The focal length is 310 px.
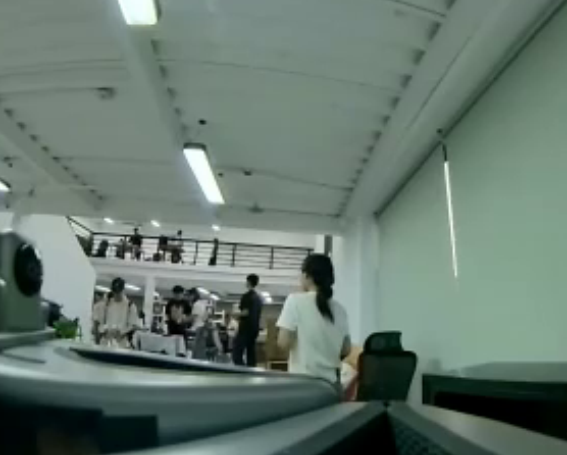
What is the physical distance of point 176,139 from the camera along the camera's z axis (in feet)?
9.488

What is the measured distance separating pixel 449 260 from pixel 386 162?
117.5 cm

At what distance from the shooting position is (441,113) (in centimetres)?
185.1

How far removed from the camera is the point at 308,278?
1757mm

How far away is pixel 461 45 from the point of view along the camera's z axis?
4.414 feet

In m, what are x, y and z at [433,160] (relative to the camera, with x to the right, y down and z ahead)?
(1.132, -0.554, 2.174)

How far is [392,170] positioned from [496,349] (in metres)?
1.898

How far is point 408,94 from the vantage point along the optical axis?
2061 mm

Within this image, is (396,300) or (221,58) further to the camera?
(396,300)

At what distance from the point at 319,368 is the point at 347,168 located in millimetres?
2368

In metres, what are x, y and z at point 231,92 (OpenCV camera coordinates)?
(-0.445, -1.054, 2.462)

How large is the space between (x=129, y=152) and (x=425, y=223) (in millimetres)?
3118

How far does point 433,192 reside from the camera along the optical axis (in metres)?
2.142

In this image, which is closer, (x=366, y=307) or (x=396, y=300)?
(x=396, y=300)

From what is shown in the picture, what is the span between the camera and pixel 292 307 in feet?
5.287

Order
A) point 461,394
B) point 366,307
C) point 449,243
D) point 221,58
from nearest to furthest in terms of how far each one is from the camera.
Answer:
point 461,394
point 449,243
point 221,58
point 366,307

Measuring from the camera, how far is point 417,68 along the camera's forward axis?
1.907 meters

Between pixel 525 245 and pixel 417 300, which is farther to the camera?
pixel 417 300

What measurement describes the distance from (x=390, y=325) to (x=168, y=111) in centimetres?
280.2

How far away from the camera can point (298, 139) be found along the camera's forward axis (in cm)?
296.0

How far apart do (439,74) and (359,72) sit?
0.623 m

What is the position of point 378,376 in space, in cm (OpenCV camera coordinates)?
(62.7, 107.3, 197.0)

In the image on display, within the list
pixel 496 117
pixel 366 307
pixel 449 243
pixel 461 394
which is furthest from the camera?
pixel 366 307
